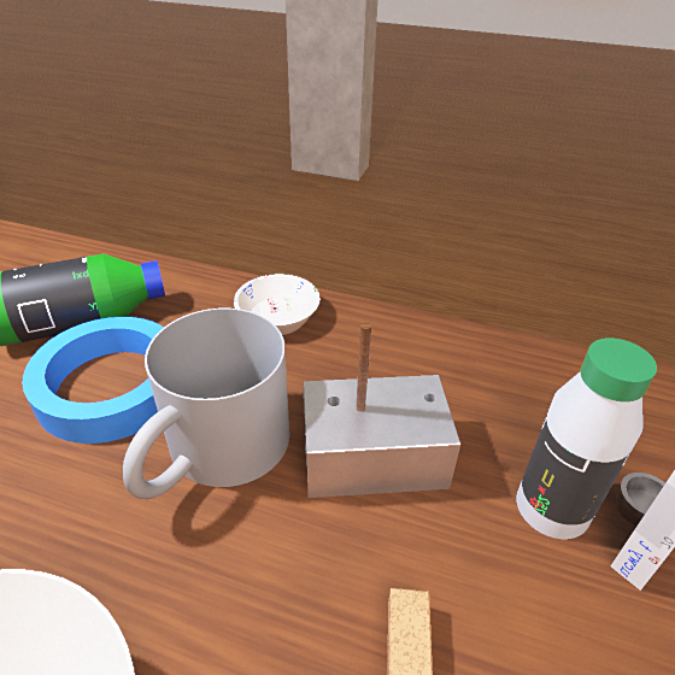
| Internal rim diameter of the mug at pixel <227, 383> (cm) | 7.7 cm |
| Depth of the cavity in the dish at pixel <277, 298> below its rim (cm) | 1.6 cm |
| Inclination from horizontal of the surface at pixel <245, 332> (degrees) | 90° |
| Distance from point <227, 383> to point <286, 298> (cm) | 11.6 cm |
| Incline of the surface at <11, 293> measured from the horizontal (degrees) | 36° |
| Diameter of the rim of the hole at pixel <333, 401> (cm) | 0.8 cm |
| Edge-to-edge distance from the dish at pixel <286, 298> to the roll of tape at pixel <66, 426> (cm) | 5.4 cm |
